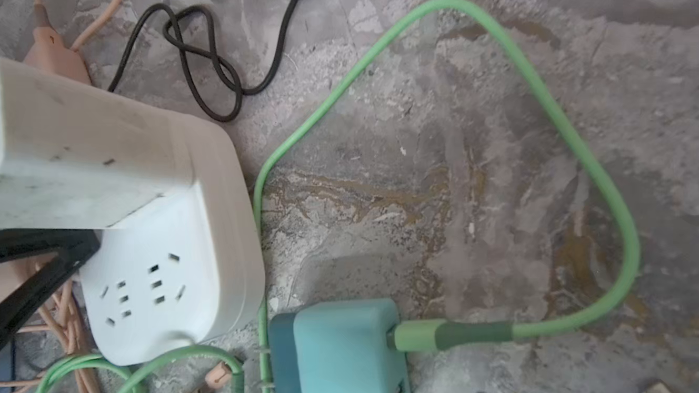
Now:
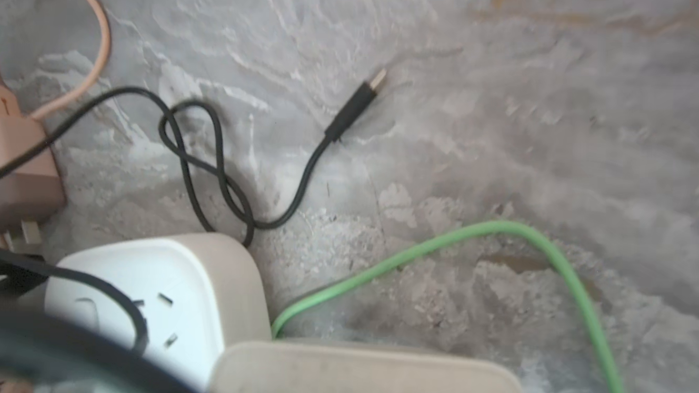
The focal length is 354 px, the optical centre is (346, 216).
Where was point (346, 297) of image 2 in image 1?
[328, 115]
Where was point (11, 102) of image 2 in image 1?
[57, 39]
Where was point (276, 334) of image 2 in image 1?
[269, 169]
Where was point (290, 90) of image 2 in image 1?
out of view
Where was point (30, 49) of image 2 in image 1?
out of view
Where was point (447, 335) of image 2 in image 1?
[417, 119]
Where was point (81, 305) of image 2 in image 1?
hidden
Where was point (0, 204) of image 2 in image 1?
hidden
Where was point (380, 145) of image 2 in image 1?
out of view
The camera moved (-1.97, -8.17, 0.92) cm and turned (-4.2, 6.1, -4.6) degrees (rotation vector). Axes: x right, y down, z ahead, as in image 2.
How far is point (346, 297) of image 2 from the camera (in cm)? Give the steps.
In image 1: (328, 115)
Lens distortion: small
Corrected for the turn = (328, 115) rotated by (4.2, -6.1, 4.6) degrees = (299, 82)
Disparity in y = 82 - 297 = -215 px
Pixels from centre = 82 - 216 = -134 px
Depth = (focal length · move down - pixels from centre · move ahead) / disparity = (354 · (-8.17) - (-134) · 0.92) / (-215) = (-2892.18 - (-123.28)) / (-215) = -2768.9 / (-215) = 12.9 cm
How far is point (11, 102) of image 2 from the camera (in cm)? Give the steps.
In image 1: (57, 39)
Lens distortion: small, but non-square pixels can throw off triangulation
Estimated depth ≈ 18.9 cm
